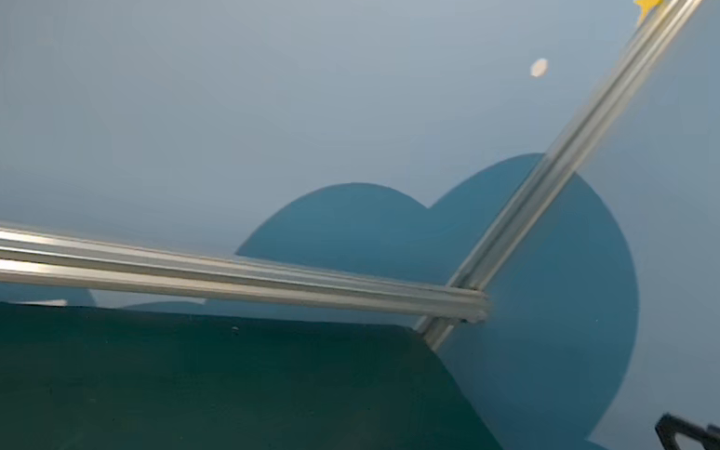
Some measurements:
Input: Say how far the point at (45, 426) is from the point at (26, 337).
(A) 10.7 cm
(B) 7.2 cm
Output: B
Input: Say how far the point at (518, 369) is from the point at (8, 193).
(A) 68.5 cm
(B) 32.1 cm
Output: A
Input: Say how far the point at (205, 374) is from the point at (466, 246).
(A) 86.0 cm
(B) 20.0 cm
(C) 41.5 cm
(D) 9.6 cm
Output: C
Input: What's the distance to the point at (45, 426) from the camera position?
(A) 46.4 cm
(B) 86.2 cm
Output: A
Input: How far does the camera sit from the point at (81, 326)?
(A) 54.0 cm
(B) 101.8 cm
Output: A
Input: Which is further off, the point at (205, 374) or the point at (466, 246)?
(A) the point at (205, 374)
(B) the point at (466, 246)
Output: B
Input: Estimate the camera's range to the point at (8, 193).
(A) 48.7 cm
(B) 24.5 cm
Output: A
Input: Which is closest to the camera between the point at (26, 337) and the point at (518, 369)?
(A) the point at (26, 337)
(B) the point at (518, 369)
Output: A
